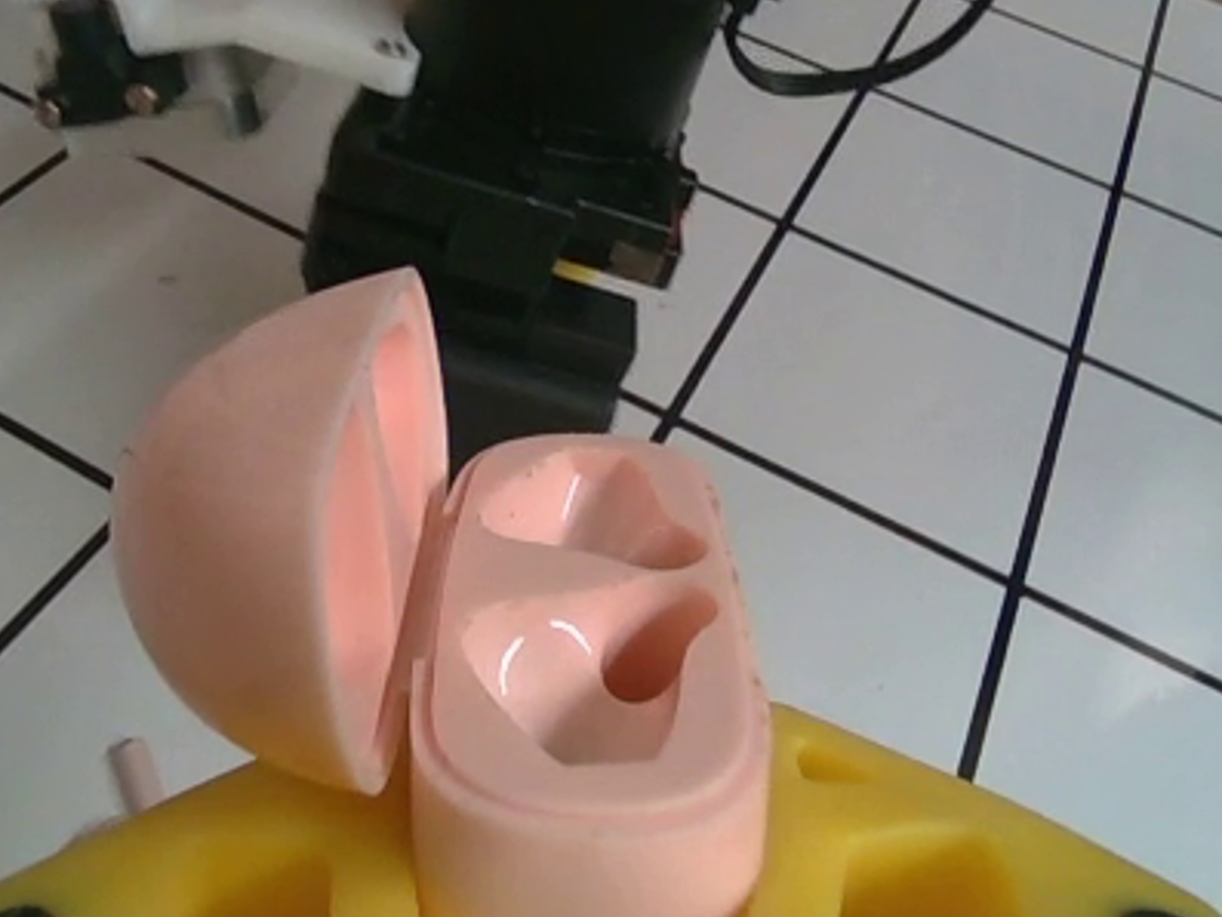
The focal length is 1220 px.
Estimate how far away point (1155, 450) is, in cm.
35.9
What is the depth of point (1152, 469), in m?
0.354
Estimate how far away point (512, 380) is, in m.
0.222
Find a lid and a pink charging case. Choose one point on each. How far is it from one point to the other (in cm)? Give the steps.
Lid: at (281, 484), depth: about 6.3 cm
Pink charging case: at (540, 620), depth: about 7.4 cm
Offset across the image: about 1.6 cm
Depth offset = 7.4 - 6.3 = 1.1 cm
Straight-line distance = sqrt(offset across the image^2 + depth offset^2) = sqrt(1.6^2 + 1.1^2) = 1.9 cm
